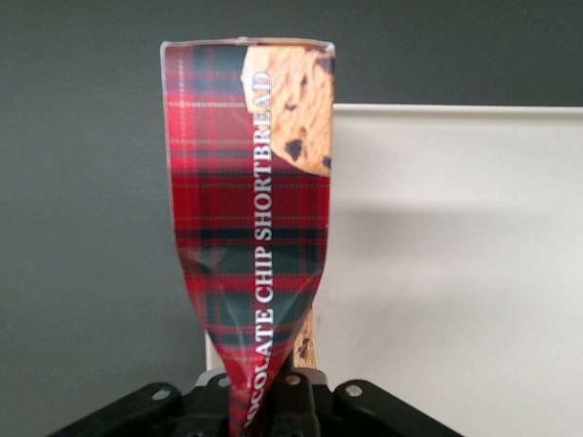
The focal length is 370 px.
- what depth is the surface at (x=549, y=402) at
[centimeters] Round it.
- ~24 centimeters.
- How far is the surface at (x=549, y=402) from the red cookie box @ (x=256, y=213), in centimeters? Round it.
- ~27 centimeters.
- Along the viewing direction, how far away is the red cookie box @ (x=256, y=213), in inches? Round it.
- ~4 inches.
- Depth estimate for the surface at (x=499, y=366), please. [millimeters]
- ~241 millimeters.
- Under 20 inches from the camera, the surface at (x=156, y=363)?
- Yes.
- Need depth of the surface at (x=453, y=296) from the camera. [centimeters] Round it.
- ~24 centimeters.
